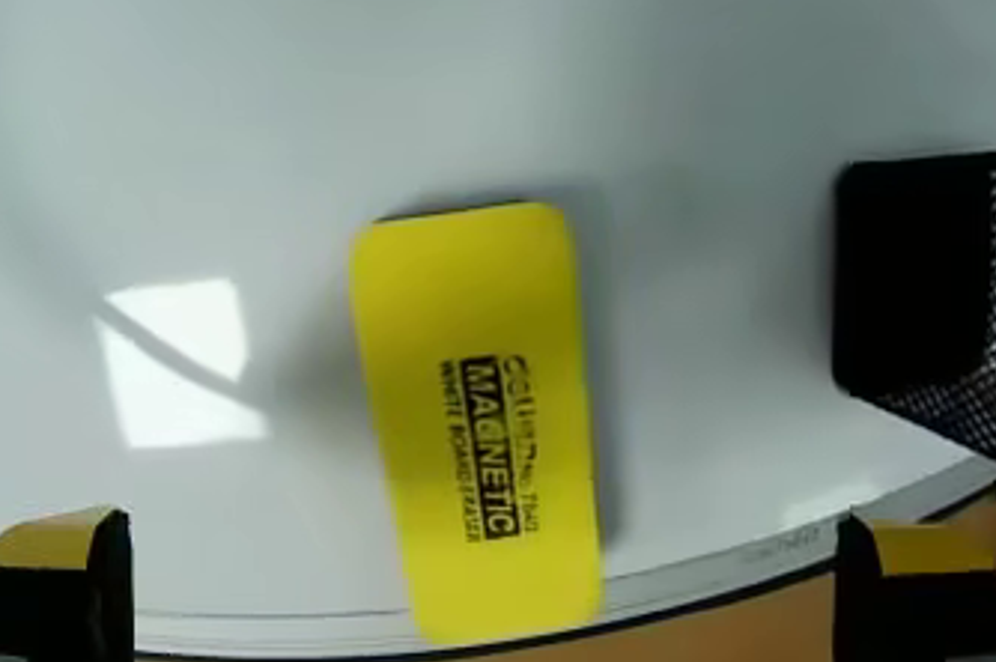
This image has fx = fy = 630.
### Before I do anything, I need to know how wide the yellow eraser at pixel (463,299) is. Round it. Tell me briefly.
Approximately 5 cm.

